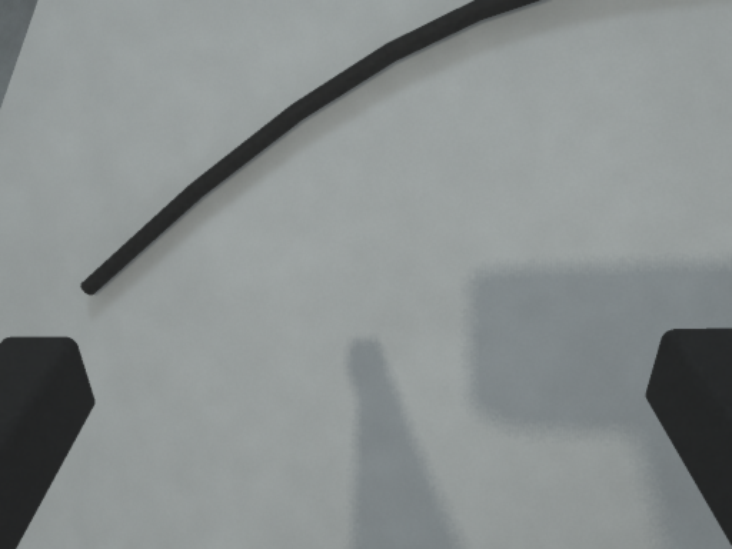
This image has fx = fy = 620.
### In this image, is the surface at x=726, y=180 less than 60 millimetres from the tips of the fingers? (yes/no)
no

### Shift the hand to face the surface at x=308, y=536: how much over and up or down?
21 millimetres left, 141 millimetres down

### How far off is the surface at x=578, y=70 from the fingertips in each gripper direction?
64 millimetres right, 7 millimetres up, 133 millimetres forward

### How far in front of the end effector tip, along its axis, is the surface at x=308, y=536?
about 80 millimetres

